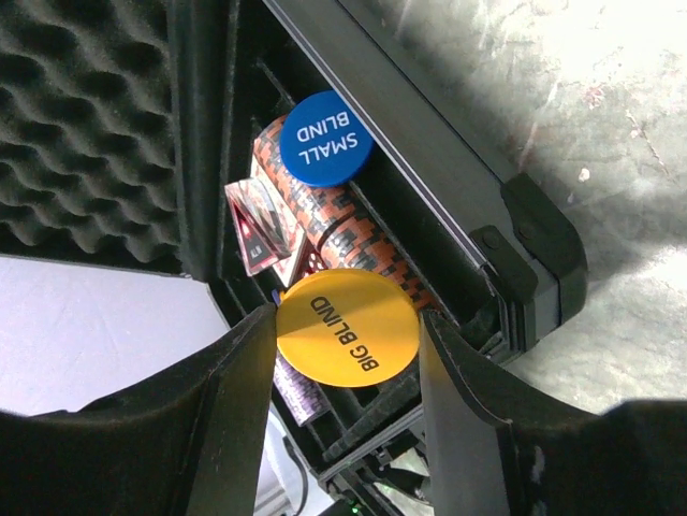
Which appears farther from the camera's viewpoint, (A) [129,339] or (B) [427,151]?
(A) [129,339]

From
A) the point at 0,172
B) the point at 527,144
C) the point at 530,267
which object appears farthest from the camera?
the point at 0,172

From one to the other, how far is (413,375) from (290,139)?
127 mm

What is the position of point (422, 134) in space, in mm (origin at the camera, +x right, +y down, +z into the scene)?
(27, -42, 159)

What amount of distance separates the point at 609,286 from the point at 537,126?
0.06 m

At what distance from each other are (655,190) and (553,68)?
51 mm

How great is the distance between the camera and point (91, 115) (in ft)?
1.03

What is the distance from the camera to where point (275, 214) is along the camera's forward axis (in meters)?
0.30

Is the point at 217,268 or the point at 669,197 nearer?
the point at 669,197

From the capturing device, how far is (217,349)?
0.10m

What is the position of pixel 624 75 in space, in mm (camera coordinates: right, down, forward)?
(82, -53, 131)

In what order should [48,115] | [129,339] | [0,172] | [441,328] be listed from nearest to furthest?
[441,328] → [48,115] → [0,172] → [129,339]

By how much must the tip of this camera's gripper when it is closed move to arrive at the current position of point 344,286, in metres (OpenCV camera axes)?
(-0.002, -0.009, -0.006)

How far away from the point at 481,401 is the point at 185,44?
0.795 feet

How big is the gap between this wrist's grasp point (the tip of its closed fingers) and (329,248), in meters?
0.08

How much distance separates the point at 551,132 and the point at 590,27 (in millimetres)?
34

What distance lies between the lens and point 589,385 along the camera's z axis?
0.598 ft

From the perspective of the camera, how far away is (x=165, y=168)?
0.36 metres

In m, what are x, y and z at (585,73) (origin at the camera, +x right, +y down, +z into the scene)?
(0.076, -0.057, 0.140)

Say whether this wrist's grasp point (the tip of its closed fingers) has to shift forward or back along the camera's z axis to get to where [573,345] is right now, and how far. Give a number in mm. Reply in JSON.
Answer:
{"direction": "forward", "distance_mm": 32}

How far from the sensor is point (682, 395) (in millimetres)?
152

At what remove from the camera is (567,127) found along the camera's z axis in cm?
15.1

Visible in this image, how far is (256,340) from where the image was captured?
0.369ft

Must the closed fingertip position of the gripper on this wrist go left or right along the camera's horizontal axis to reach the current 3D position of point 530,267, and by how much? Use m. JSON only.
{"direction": "right", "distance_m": 0.055}

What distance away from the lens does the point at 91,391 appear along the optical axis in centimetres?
55.9

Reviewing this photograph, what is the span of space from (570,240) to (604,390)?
7.1 cm
